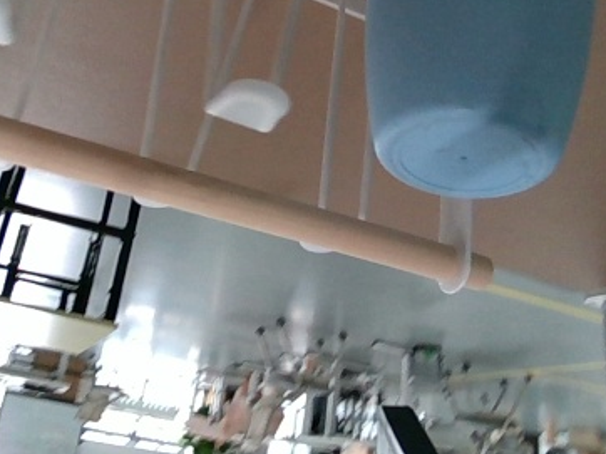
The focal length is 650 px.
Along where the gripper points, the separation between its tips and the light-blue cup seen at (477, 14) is 2.8 centimeters.
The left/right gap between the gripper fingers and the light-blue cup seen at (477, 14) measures 8.0 centimeters right.
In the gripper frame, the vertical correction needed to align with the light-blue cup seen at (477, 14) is 10.5 centimeters up.
